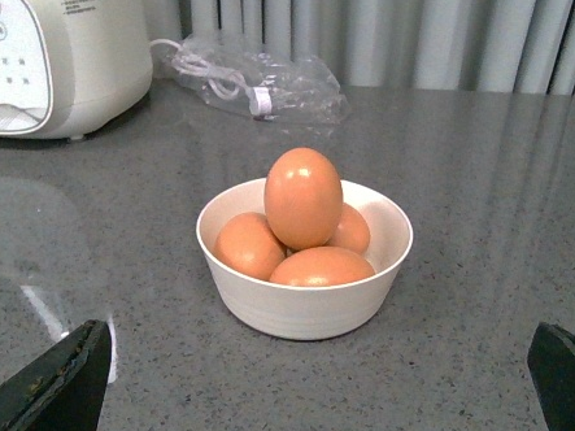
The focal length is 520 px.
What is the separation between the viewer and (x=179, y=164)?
18.09 inches

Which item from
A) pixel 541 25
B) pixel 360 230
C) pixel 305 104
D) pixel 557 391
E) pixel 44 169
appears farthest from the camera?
pixel 541 25

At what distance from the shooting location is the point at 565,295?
1.020 ft

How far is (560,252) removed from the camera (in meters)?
0.35

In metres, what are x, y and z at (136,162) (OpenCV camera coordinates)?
(-0.135, -0.047, 0.459)

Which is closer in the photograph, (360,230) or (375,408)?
(375,408)

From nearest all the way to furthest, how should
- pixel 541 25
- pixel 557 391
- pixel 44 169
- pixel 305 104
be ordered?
pixel 557 391 → pixel 44 169 → pixel 305 104 → pixel 541 25

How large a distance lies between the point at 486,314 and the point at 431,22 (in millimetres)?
478

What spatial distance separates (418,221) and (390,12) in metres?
0.38

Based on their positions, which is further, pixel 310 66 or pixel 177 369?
pixel 310 66

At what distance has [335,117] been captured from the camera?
22.12 inches

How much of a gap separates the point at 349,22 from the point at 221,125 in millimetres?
249

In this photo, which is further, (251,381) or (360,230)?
(360,230)

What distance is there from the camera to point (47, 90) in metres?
0.43

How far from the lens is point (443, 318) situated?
0.29 m

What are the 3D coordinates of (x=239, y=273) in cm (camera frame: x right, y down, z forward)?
(-2.3, 2.8, 24.5)

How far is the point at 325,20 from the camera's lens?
0.67 meters

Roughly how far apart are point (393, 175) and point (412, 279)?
0.494 ft

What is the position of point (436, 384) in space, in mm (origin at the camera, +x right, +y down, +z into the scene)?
(71, 81, 247)

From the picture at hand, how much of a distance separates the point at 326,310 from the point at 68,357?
0.573 feet

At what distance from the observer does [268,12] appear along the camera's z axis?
2.152 ft

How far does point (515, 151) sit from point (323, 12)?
1.000ft

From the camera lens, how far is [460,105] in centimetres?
62.3
